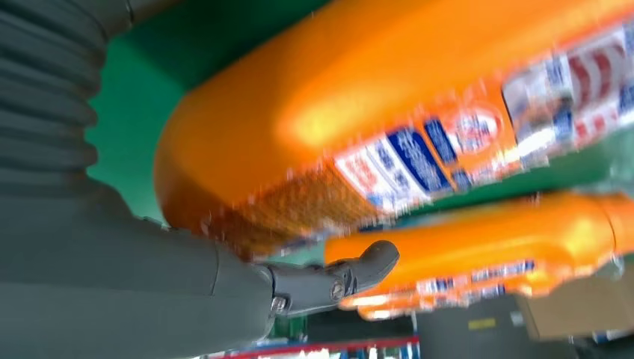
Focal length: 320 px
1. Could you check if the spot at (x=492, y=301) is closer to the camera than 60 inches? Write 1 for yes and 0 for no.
1
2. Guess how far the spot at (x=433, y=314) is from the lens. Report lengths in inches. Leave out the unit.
38.1
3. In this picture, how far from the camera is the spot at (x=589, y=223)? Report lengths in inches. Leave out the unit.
10.4
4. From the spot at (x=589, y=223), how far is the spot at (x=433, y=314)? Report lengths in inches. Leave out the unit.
31.6
